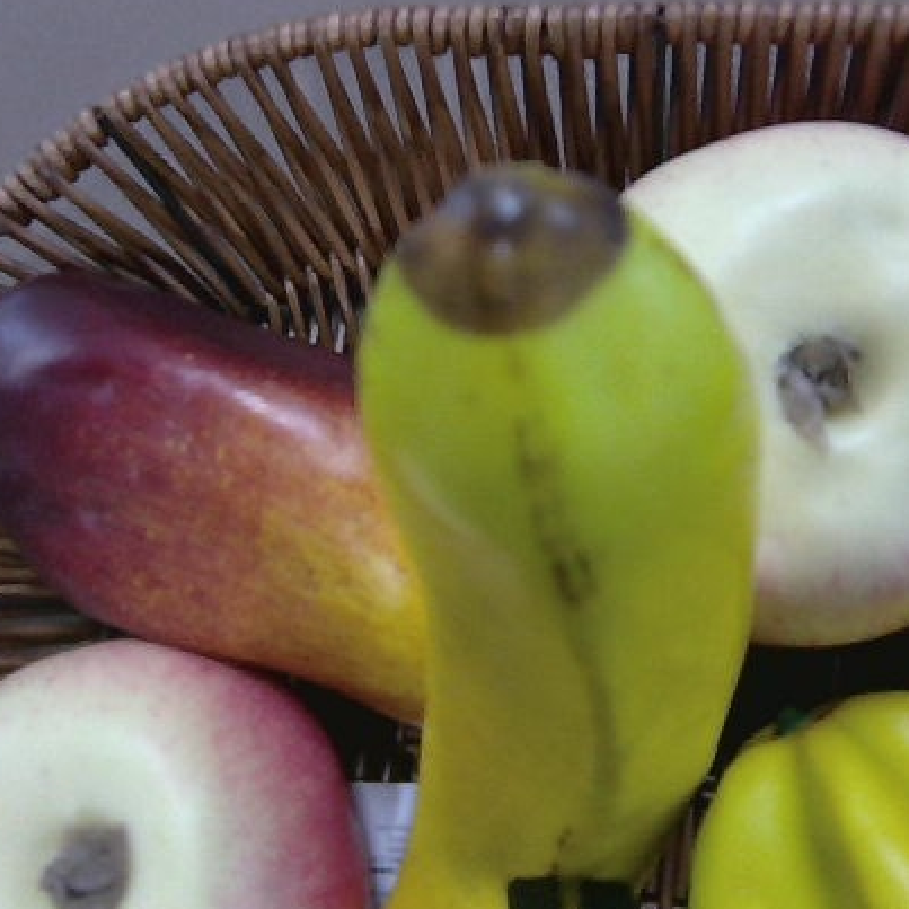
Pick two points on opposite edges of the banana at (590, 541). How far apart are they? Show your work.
True size ≈ 4.1 cm
Edges: (410, 550), (752, 534)
Size in pixels = sqrt((752 - 410)^2 + (550 - 534)^2) = 342 px
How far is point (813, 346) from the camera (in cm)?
13.5
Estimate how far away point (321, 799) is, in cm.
16.7
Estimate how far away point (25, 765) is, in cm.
15.6
